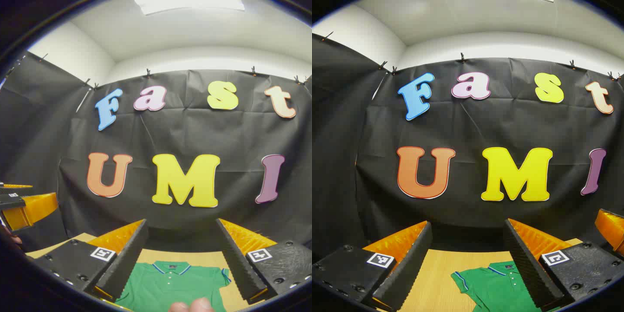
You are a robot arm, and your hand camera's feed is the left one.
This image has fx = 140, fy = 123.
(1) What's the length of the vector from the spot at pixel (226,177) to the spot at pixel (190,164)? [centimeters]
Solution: 19.3
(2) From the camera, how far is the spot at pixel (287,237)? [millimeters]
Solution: 412
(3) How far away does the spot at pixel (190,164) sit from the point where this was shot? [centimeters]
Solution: 69.2
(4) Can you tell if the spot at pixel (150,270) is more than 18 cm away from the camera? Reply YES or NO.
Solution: YES
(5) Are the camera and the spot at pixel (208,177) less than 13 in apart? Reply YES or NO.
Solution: NO
